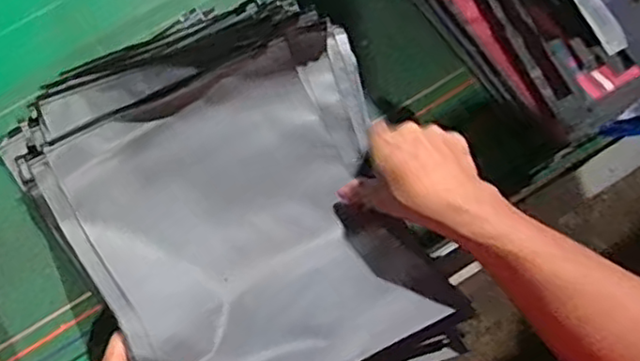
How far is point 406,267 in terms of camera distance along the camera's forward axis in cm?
59.7

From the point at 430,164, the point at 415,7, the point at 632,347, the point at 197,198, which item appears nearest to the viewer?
the point at 632,347

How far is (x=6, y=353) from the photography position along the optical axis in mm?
561

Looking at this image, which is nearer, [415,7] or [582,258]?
[582,258]

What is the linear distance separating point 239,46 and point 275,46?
0.111ft

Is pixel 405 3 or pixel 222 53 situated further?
pixel 405 3

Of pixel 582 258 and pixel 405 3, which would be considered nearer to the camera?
pixel 582 258

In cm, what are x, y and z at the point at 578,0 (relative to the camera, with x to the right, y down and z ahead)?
(18.8, -13.3, 53.1)

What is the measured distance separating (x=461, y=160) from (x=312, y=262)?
16.4cm

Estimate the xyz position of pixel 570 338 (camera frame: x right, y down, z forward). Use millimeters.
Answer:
(182, 119, 507)

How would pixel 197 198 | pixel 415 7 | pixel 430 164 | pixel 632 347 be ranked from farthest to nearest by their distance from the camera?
1. pixel 415 7
2. pixel 197 198
3. pixel 430 164
4. pixel 632 347

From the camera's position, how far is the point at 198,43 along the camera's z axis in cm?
62.4

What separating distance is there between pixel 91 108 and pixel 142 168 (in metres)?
0.077

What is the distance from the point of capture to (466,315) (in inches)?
22.66

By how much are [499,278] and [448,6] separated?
306mm

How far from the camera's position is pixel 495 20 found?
2.176ft

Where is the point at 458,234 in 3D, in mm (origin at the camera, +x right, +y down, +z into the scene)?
(104, 44, 526)

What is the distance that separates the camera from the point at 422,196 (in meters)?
0.533

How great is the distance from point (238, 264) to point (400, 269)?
14.9 cm

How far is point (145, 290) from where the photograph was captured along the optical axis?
55.7 cm

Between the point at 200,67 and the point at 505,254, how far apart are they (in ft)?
1.054

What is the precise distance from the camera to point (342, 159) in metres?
0.652

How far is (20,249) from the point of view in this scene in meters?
0.601
